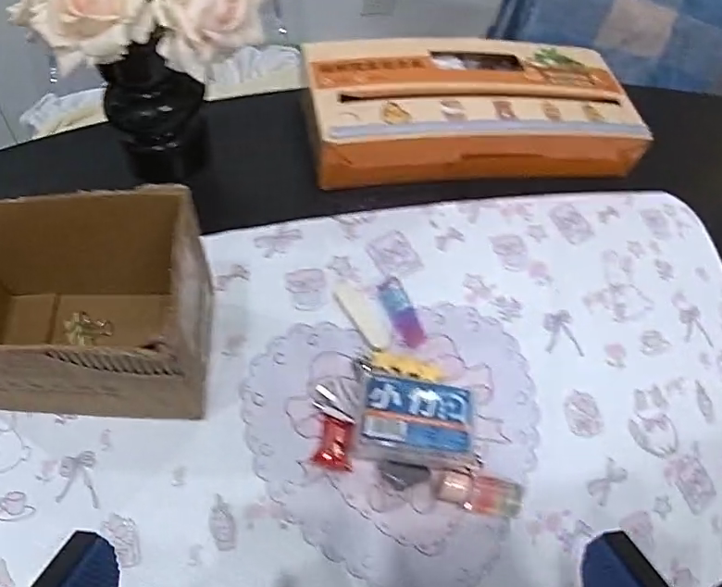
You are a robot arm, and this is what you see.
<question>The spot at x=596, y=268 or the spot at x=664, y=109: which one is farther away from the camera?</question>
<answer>The spot at x=664, y=109.</answer>
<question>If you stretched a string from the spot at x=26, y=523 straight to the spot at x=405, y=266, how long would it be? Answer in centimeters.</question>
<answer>37.2 centimetres.</answer>
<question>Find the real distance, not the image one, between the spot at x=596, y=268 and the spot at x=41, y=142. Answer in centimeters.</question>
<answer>57.8 centimetres.</answer>
